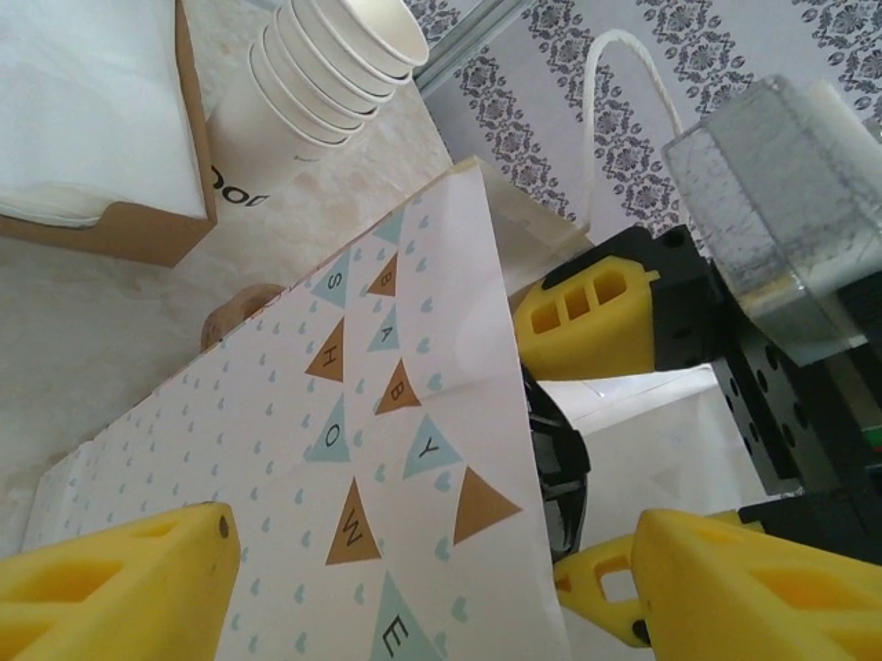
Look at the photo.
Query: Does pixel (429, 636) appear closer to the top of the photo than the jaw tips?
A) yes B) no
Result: B
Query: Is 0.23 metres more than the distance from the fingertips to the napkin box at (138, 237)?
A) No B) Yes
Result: A
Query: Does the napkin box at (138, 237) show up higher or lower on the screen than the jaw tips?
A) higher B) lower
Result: A
